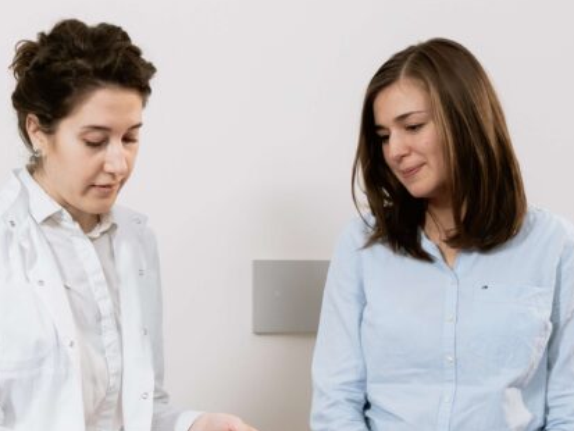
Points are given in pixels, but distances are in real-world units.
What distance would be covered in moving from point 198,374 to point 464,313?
67 cm

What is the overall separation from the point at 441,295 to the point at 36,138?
2.06 feet

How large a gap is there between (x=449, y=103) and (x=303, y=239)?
1.96 feet

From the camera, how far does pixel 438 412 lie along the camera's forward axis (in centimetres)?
192

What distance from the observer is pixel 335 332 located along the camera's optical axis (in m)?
2.03

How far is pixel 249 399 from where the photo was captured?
2.47 metres

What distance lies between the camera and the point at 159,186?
243 cm

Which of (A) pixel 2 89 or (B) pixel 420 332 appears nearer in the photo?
(B) pixel 420 332

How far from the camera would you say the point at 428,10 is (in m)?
2.55

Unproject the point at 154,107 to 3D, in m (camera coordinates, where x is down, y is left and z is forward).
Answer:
(-0.20, 0.24, 2.43)

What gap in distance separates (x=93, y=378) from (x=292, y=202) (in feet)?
2.43

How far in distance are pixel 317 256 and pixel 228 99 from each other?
0.34 metres

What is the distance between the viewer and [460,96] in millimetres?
1965

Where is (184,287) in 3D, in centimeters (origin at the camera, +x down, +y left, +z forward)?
(13, 19, 244)

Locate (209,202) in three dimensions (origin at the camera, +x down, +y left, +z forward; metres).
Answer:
(-0.02, 0.14, 2.45)

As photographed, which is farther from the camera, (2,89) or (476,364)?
(2,89)

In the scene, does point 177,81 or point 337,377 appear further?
point 177,81

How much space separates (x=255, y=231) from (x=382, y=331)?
0.55 m

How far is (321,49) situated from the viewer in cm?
250

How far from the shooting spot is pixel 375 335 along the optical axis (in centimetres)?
198

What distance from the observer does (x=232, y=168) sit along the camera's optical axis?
8.07ft
